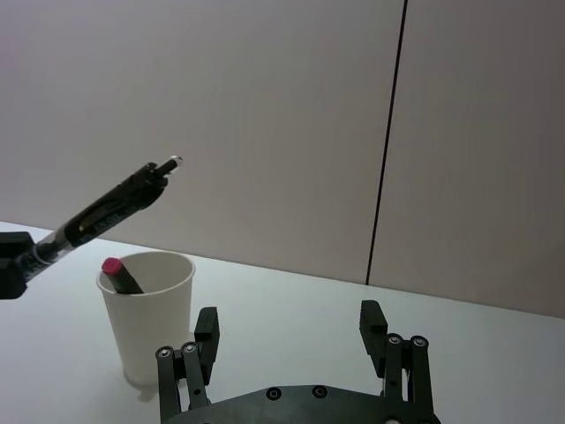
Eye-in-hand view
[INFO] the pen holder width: 75 millimetres.
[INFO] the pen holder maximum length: 133 millimetres.
